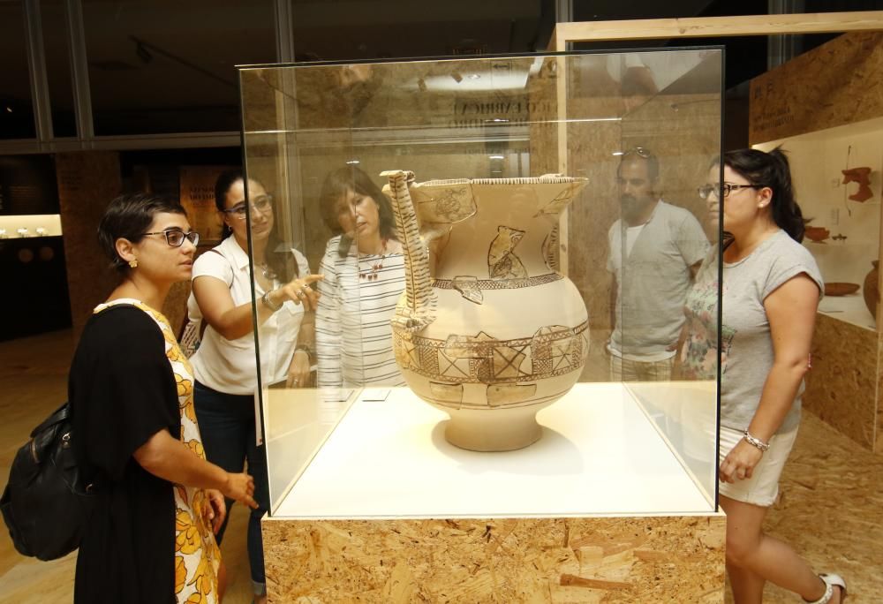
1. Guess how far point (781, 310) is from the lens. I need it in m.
Approximately 2.82 m
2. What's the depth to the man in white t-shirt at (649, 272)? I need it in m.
Approximately 2.86 m
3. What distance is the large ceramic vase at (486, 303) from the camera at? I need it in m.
Approximately 2.62 m
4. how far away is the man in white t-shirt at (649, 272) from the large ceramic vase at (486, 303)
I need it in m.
Approximately 0.56 m
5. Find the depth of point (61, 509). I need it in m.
Approximately 2.70 m
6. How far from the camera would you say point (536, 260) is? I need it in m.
Approximately 2.73 m
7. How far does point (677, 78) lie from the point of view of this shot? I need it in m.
Approximately 2.55 m
